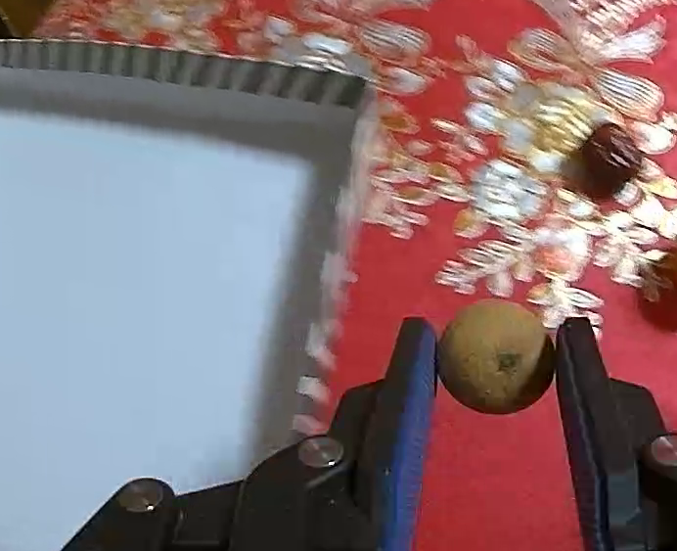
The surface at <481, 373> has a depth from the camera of 11 centimetres.
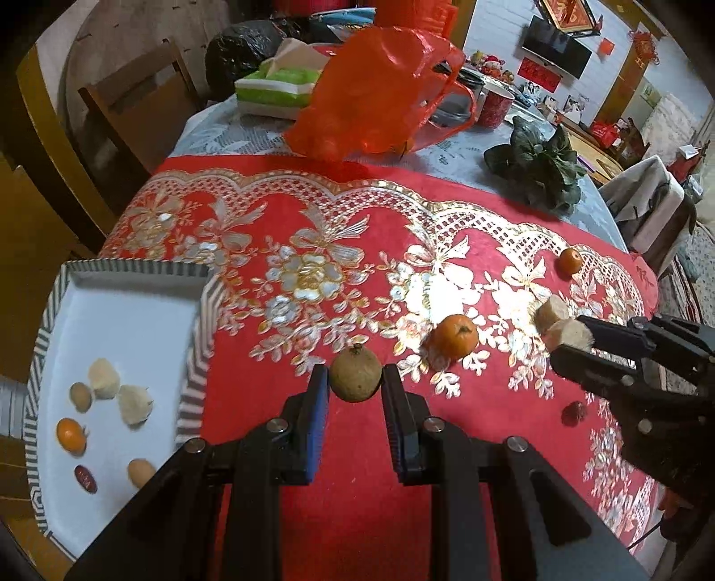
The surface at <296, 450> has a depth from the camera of 7 centimetres.
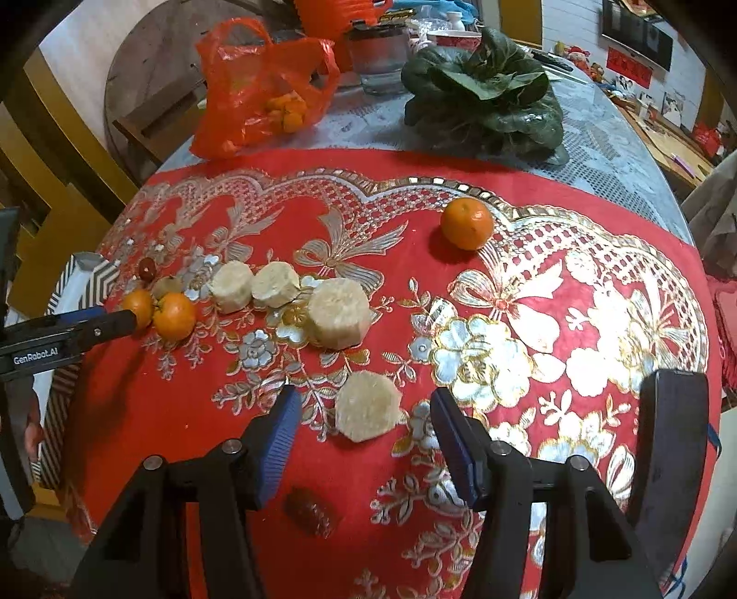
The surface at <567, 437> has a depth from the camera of 11 centimetres.
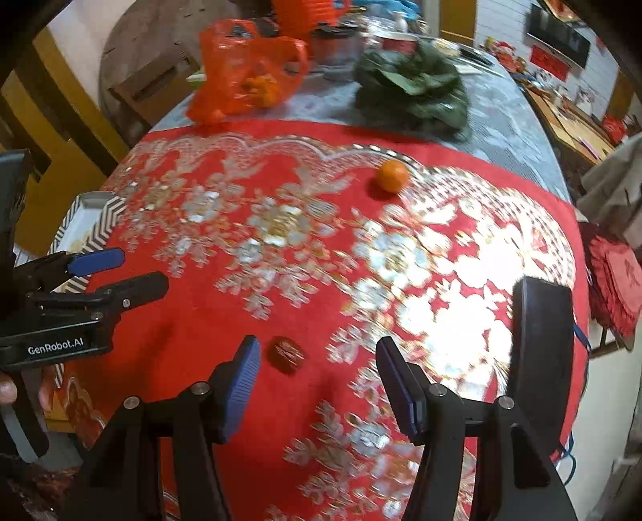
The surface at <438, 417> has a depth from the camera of 6 centimetres.
